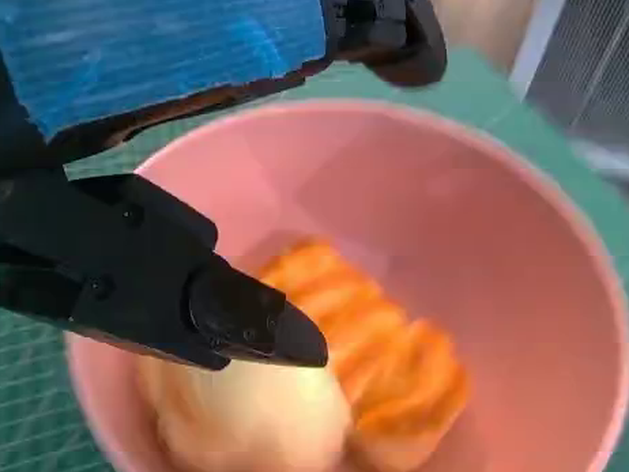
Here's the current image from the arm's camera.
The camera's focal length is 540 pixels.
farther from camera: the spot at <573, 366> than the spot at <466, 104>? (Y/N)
N
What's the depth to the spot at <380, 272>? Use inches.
10.5
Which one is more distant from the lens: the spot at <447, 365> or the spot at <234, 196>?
spot at <234, 196>
